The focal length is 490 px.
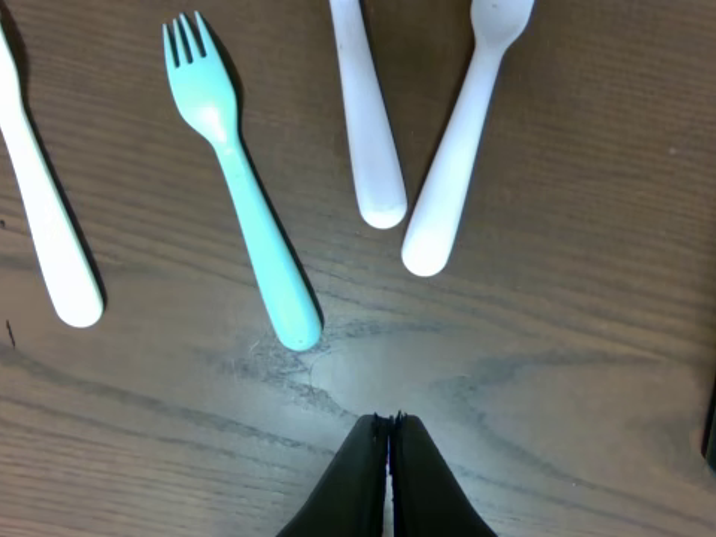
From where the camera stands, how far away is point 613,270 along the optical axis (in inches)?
8.91

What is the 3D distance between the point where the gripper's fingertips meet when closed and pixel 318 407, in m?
0.157

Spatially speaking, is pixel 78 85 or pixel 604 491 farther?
pixel 604 491

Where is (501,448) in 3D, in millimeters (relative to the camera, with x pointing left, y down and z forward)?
(-74, 93, 245)

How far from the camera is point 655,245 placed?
8.79 inches

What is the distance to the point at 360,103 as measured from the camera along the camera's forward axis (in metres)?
0.212

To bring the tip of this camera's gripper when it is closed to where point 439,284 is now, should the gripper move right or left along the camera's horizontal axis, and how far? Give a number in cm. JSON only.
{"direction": "right", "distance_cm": 3.5}

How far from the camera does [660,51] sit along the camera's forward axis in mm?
209

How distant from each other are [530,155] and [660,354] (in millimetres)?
119

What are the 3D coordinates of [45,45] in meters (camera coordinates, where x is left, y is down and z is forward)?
(0.140, -0.100, 0.223)

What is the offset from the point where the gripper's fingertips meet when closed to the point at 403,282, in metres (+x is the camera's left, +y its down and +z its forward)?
(-0.018, -0.027, 0.138)

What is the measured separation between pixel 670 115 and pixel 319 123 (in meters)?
0.161

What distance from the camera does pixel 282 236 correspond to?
0.232m

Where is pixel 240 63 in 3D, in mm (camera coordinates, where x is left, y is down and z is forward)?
(52, -92, 219)

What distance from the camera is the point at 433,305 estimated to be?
234mm

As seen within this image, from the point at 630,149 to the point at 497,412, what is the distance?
141mm

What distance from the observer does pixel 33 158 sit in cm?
22.7

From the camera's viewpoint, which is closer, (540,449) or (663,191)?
(663,191)

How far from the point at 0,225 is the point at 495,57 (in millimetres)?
243

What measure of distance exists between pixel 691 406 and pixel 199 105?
0.278m

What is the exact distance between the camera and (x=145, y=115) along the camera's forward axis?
8.88 inches

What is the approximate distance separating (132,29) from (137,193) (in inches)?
2.85

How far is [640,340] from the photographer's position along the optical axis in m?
0.232

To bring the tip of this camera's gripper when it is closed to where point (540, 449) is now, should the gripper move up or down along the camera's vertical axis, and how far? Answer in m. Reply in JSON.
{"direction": "down", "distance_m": 0.060}
